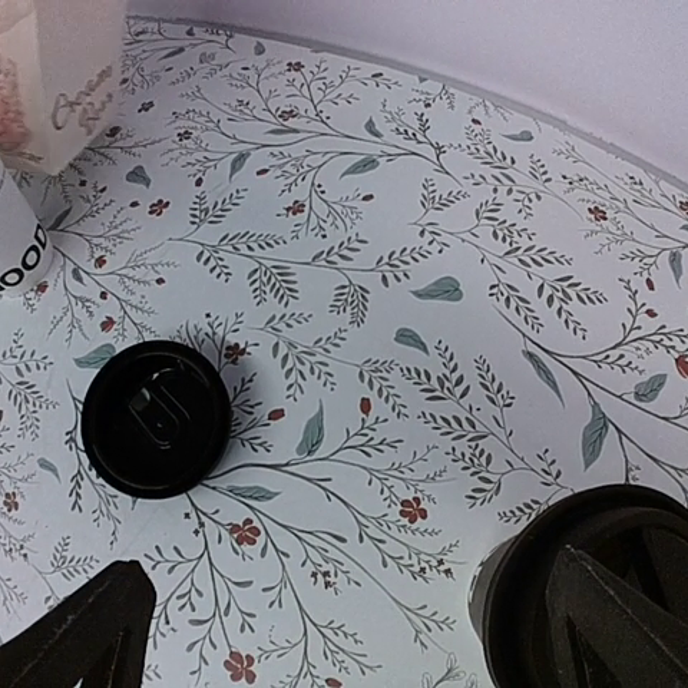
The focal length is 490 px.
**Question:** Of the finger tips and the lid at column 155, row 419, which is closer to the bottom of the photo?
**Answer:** The finger tips.

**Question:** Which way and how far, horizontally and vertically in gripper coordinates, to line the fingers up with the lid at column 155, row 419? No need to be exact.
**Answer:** 4 in to the left, then 3 in down.

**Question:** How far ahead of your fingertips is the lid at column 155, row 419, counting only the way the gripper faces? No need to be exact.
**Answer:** 6 in.

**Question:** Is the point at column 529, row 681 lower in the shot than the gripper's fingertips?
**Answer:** Yes.

